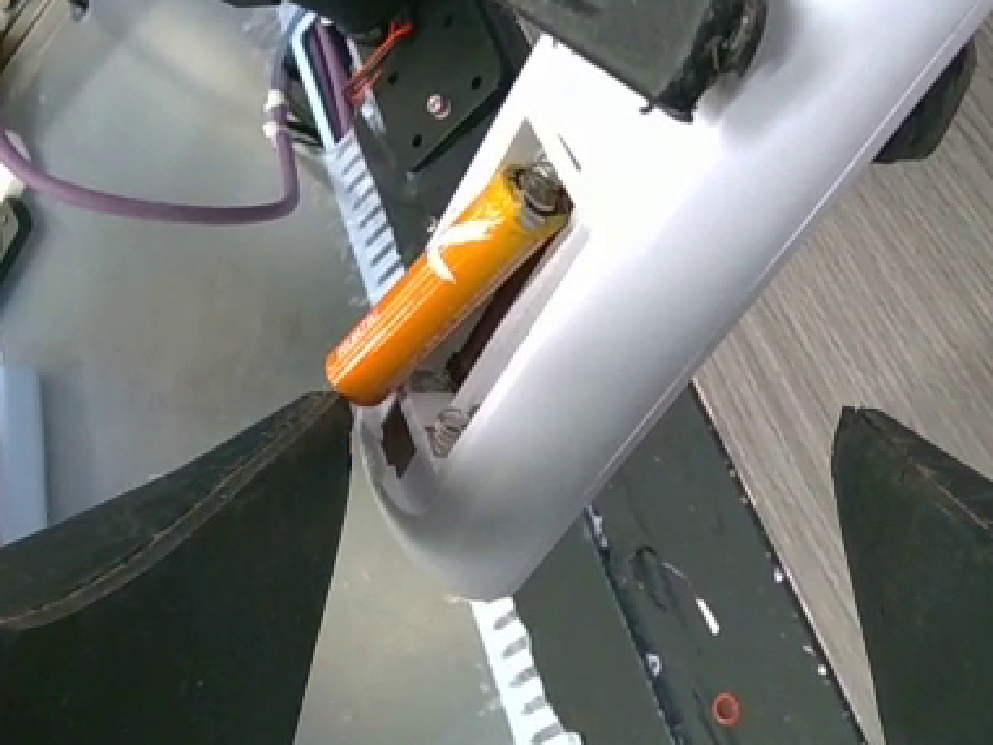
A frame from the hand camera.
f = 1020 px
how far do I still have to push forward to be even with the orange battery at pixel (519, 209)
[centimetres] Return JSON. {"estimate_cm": 0.5}
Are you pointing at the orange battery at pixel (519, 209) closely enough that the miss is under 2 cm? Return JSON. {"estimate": false}
